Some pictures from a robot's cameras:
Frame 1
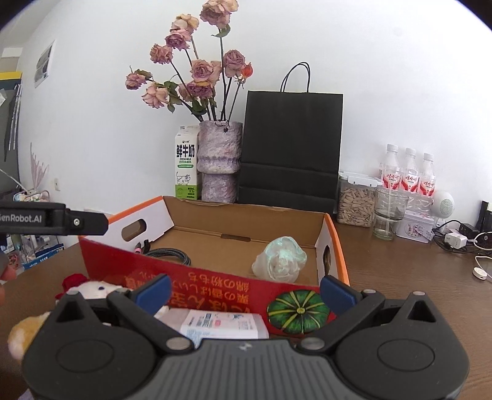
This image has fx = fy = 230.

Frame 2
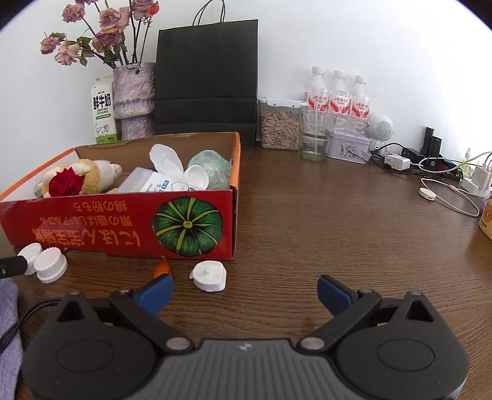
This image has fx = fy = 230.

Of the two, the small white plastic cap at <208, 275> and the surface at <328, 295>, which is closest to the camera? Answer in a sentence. Checking the small white plastic cap at <208, 275> against the surface at <328, 295>, the one with less depth is the surface at <328, 295>.
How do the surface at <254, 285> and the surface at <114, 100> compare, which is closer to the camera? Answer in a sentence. The nearer to the camera, of the surface at <254, 285> and the surface at <114, 100>, is the surface at <254, 285>.
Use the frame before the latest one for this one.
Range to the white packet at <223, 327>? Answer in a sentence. The distance from the camera to the white packet at <223, 327> is 16.1 centimeters.
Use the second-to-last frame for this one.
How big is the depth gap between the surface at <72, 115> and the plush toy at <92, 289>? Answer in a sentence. Taking the plush toy at <92, 289> as the reference, the surface at <72, 115> is farther away by 75.5 centimeters.
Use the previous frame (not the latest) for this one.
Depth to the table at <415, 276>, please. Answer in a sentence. The table at <415, 276> sits 31.1 centimeters from the camera.
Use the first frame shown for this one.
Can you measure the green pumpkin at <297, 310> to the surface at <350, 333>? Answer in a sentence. The actual distance between the green pumpkin at <297, 310> and the surface at <350, 333> is close to 14.6 centimeters.
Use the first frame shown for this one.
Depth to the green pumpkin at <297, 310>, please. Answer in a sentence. The distance between the lens and the green pumpkin at <297, 310> is 19.9 centimeters.
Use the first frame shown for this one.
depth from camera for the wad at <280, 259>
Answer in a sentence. From the lens, the wad at <280, 259> is about 27.4 centimeters away.
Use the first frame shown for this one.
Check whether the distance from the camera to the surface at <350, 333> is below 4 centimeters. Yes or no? no
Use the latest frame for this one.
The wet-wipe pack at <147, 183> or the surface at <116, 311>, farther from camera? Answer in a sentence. From the camera's viewpoint, the farther of the wet-wipe pack at <147, 183> and the surface at <116, 311> is the wet-wipe pack at <147, 183>.
